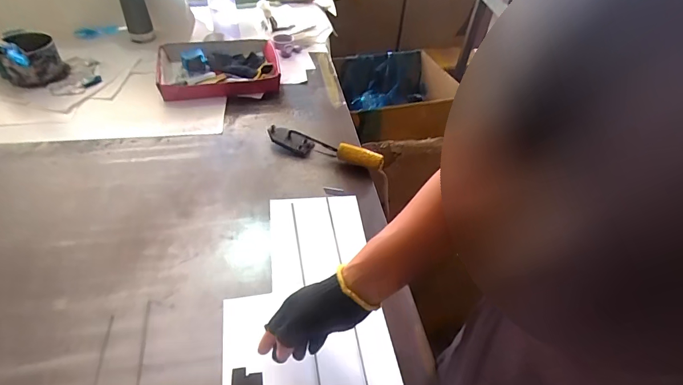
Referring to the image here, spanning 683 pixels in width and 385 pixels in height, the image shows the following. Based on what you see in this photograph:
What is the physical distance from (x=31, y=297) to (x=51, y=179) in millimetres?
278

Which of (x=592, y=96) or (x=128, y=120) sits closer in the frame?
(x=592, y=96)

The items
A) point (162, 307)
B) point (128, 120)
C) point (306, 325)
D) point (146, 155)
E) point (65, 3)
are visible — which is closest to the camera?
point (306, 325)

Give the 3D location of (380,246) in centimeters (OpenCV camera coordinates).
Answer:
(4.8, 6.6, 46.5)

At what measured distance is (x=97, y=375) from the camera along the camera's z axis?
526mm

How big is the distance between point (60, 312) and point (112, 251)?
11.7 cm

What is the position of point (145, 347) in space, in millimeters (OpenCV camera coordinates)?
(-287, 226, 557)

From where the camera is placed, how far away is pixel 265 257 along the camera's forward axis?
68.2 centimetres

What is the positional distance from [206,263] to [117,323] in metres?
0.15

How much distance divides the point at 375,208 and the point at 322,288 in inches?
13.57

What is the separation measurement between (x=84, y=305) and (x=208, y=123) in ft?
1.58

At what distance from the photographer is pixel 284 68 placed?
112.3 cm

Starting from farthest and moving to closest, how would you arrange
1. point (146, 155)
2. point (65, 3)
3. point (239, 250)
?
point (65, 3) > point (146, 155) > point (239, 250)

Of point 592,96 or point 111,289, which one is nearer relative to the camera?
point 592,96

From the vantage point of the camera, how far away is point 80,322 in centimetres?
57.4

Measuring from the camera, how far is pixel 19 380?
507 millimetres

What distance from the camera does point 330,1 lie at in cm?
158.6

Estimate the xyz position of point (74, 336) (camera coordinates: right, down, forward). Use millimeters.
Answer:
(-390, 211, 558)

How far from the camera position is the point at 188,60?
1.05 m

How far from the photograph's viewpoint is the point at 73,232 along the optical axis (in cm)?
68.7

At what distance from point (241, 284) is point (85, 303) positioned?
23.8 centimetres

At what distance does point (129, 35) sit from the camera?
3.820 ft
